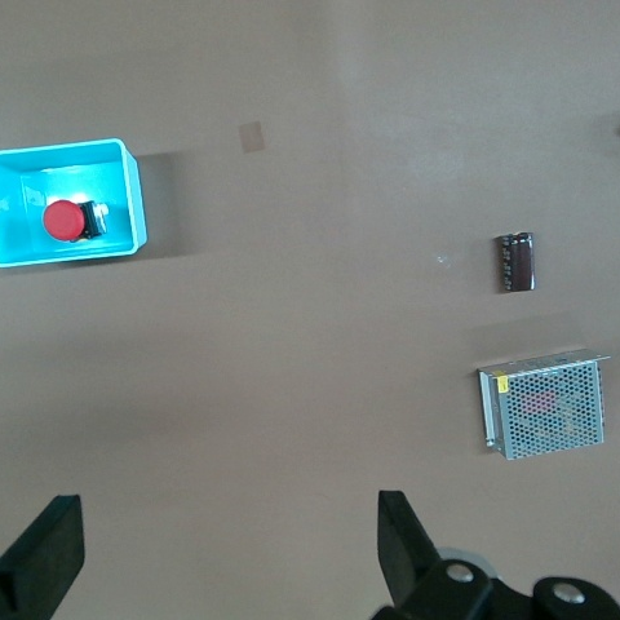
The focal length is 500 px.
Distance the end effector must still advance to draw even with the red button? roughly 31.6 centimetres
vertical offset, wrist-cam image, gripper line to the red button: up: 12.5 centimetres
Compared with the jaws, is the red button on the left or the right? left
